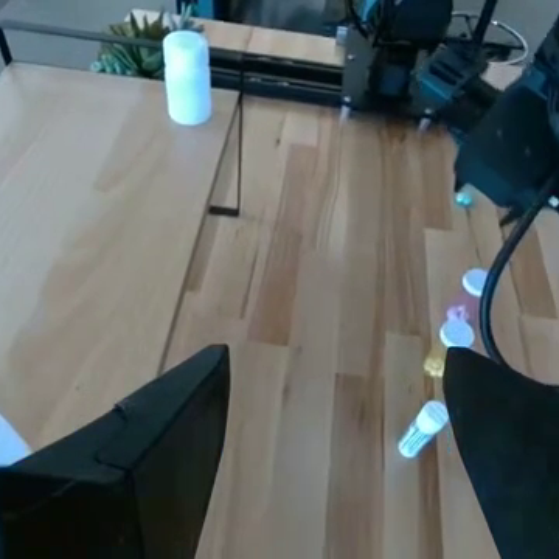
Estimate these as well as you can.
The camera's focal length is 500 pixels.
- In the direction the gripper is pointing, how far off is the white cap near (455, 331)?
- About 27.2 centimetres.
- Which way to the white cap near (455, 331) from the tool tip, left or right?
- For the white cap near (455, 331), it's right.
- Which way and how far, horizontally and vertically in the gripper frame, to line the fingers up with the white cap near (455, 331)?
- Move the gripper 11.3 centimetres right and 11.9 centimetres down.
